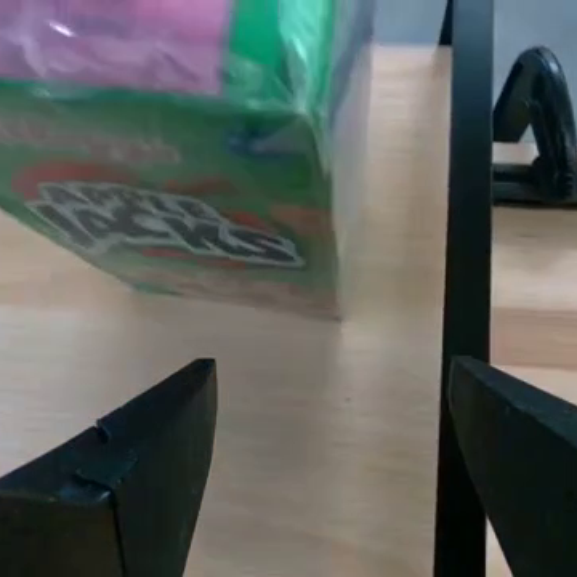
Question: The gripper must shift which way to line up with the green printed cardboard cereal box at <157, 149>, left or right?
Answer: left

